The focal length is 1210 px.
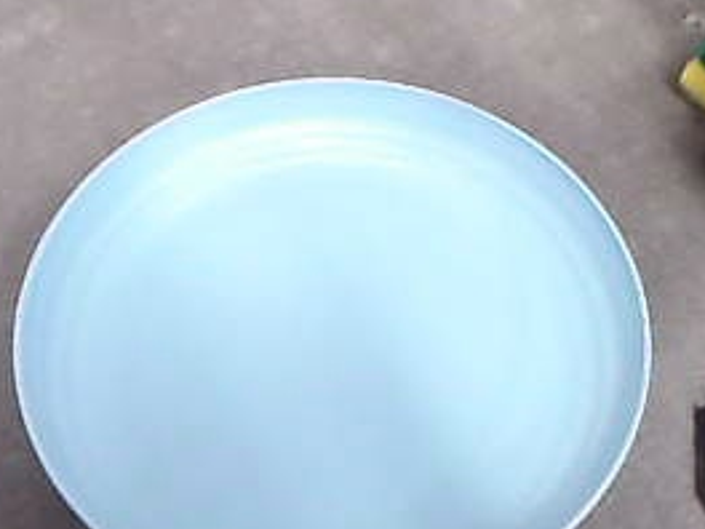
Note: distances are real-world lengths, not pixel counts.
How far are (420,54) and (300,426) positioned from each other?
6.94 inches

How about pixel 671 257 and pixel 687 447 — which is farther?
pixel 671 257

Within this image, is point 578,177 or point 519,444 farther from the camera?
point 578,177

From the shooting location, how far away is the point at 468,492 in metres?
0.374

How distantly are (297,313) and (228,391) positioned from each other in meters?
0.036

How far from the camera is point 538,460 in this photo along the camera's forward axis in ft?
1.235

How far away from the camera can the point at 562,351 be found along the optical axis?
398 millimetres

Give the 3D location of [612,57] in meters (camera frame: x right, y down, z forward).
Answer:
(0.106, -0.084, 0.491)

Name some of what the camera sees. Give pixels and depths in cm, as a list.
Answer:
- plate [329, 343]: 40.4 cm

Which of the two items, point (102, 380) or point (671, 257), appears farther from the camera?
point (671, 257)

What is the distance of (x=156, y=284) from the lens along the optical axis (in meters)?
0.415

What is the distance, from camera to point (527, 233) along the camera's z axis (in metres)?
0.424

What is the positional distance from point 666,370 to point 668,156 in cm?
9.4

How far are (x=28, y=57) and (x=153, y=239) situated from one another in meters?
0.115

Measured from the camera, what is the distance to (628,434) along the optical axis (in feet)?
1.186

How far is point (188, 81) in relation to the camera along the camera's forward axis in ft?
1.567

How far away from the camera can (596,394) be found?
384 millimetres

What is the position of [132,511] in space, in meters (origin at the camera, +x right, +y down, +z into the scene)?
(-0.066, 0.074, 0.368)
